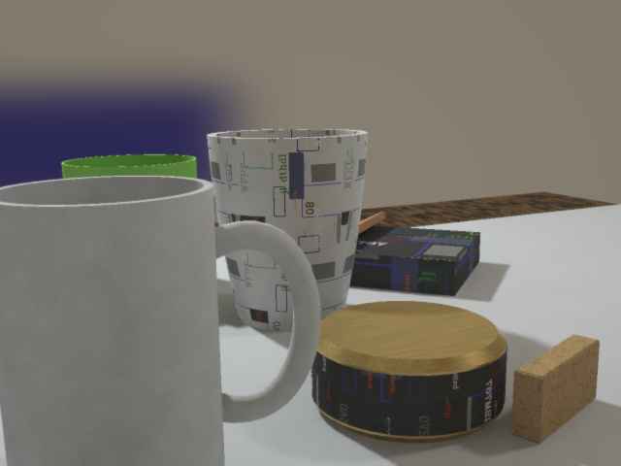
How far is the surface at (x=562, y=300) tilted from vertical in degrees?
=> 90
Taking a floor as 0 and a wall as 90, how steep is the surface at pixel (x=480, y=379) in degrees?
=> 90
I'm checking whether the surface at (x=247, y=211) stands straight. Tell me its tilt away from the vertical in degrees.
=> 6
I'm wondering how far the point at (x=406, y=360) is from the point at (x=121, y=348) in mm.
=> 115
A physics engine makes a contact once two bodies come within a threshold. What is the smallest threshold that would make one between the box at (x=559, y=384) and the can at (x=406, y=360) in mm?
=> 8
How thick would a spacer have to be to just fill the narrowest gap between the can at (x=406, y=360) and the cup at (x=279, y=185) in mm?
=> 58
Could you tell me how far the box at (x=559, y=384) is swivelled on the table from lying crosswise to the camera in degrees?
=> 47
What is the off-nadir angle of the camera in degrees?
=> 79
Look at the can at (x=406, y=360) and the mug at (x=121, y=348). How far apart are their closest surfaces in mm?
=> 24
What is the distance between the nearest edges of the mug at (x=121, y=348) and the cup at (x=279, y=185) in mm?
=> 121
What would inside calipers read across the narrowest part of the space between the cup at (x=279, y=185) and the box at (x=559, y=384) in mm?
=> 139
